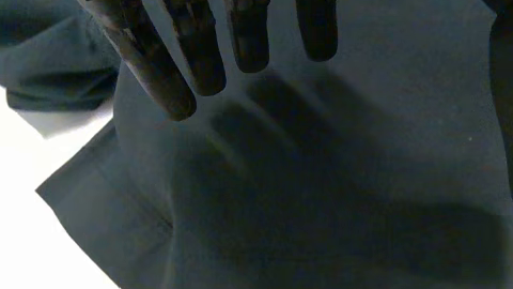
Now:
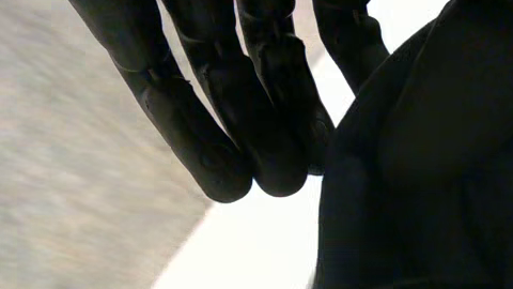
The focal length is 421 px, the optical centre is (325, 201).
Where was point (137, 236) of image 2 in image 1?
out of view
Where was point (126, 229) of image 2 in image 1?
out of view
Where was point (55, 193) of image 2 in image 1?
out of view
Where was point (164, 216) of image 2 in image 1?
out of view
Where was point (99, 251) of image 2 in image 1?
out of view
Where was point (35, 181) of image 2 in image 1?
out of view
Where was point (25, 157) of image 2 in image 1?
out of view
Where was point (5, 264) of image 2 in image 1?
out of view
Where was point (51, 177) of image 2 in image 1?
out of view
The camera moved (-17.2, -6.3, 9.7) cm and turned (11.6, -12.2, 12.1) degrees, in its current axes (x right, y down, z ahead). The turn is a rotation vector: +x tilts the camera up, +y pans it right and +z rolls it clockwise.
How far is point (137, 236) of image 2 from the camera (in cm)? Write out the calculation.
Match in image 1: out of view, so can't triangulate
Estimated depth ≈ 62.8 cm
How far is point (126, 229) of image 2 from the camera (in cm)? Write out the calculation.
Match in image 1: out of view, so can't triangulate
Estimated depth ≈ 61.7 cm
